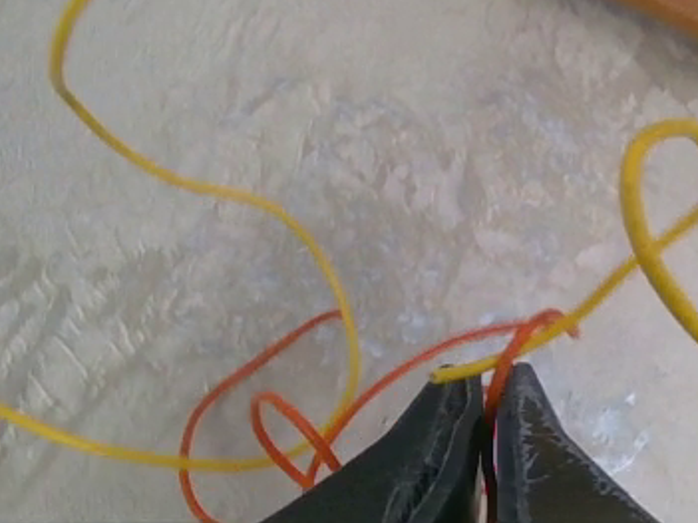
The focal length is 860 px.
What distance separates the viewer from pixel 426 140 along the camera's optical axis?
0.253 meters

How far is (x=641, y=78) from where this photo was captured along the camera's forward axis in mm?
284

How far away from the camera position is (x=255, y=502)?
20.5 centimetres

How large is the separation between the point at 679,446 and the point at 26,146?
0.188m

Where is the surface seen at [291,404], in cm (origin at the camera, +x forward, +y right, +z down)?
(21.5, -1.3, 3.4)

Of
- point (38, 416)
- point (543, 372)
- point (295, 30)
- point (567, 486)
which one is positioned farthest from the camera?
point (295, 30)

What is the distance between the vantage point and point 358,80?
256 mm

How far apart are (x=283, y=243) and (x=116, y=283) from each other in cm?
4.1

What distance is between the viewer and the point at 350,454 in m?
0.213

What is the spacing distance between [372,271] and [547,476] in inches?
5.71

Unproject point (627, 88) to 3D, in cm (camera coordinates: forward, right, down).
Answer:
(28.1, 9.5, -6.0)

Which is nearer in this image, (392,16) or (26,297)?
(26,297)

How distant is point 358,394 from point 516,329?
0.048 metres

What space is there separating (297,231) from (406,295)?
33 mm

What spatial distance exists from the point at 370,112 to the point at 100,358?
3.91 inches

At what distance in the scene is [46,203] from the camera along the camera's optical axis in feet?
0.728

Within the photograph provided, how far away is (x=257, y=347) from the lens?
8.62 inches

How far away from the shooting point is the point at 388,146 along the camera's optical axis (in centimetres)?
25.0

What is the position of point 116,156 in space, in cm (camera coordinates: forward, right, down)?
(23.0, -5.6, -2.7)

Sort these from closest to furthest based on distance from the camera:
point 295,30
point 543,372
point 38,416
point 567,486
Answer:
point 567,486, point 38,416, point 543,372, point 295,30

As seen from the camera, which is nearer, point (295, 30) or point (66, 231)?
point (66, 231)

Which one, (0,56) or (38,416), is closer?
(38,416)

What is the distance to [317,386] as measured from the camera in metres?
0.218
